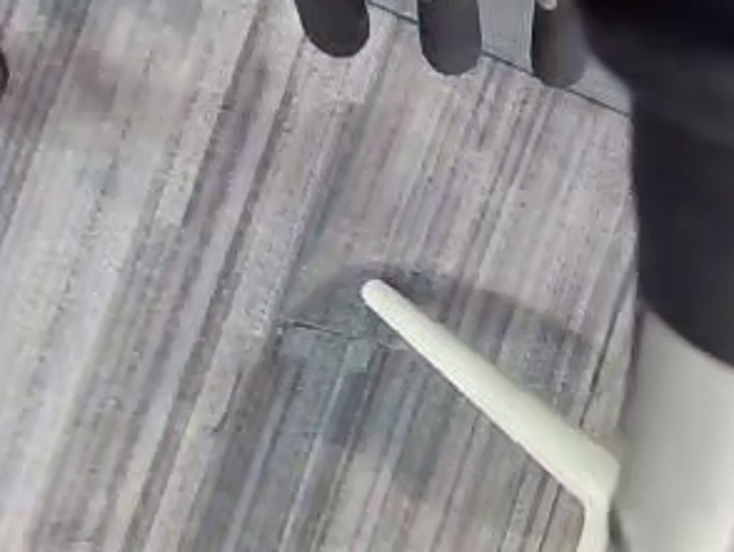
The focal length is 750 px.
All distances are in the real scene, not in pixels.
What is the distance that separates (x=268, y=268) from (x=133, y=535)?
0.745 ft

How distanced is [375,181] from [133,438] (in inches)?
10.52

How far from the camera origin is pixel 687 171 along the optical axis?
5.7 cm

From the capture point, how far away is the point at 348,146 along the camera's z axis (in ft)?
2.039

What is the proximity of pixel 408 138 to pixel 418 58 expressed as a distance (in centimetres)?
6.7

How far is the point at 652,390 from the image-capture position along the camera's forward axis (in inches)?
2.83

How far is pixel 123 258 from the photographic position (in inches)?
23.92

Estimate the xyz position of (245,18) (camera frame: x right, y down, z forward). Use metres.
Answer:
(-0.088, -0.194, 0.586)

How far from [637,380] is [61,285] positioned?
22.90 inches

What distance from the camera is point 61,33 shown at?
56.4 centimetres

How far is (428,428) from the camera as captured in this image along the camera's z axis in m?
0.685

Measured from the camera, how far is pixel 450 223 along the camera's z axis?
654 mm

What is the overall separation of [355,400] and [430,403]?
0.066 m

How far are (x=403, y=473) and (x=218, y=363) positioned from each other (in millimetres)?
188

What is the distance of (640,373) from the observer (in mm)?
73

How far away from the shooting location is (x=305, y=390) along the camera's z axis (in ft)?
2.154

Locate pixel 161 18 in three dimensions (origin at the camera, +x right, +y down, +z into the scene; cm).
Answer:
(-14.4, -18.6, 57.4)

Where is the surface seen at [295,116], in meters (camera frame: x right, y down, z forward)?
(-0.054, -0.126, 0.608)
